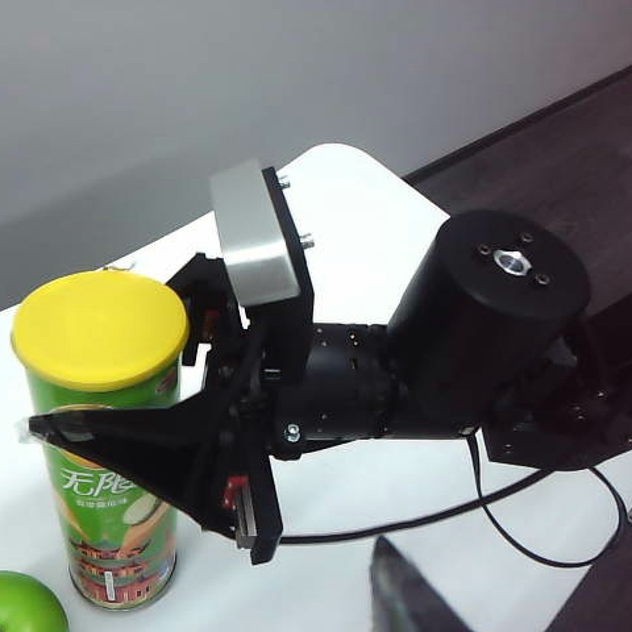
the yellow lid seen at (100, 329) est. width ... 7 cm
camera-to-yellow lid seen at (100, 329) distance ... 24 cm
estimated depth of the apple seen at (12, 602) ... 31 cm
